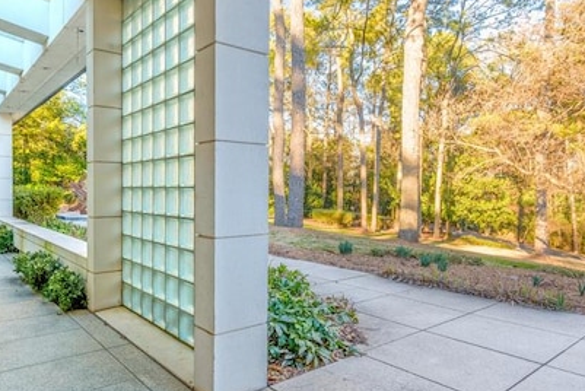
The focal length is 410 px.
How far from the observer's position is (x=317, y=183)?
22362 mm

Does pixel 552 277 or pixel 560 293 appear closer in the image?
pixel 560 293

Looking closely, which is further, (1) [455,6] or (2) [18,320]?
(1) [455,6]

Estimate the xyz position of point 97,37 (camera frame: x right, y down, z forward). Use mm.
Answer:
(-2101, -1695, 4181)

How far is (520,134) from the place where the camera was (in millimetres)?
6948

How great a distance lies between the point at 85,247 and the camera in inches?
195

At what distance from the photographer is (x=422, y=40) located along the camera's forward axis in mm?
10031

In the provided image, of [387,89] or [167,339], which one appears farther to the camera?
[387,89]

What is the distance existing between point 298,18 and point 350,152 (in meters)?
10.4

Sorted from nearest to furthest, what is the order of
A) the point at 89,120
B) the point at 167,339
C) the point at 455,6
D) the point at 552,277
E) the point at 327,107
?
1. the point at 167,339
2. the point at 89,120
3. the point at 552,277
4. the point at 455,6
5. the point at 327,107

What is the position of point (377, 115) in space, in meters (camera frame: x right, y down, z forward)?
(3.53, -3.44, 18.42)

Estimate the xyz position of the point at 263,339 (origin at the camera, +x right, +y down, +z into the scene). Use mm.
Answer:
(-206, 945, 2711)

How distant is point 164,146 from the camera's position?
3650mm

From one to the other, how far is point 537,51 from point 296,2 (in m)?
7.18

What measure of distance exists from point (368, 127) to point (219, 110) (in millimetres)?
17812

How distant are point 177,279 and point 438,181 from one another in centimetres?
1333

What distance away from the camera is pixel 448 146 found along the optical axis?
880 centimetres

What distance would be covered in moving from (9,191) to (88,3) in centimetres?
764

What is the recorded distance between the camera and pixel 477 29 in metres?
14.9

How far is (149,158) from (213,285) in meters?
1.91

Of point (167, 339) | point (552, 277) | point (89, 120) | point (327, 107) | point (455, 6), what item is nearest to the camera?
point (167, 339)

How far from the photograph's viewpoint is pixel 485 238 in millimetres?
17983

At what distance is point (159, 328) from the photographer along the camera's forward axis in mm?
3631
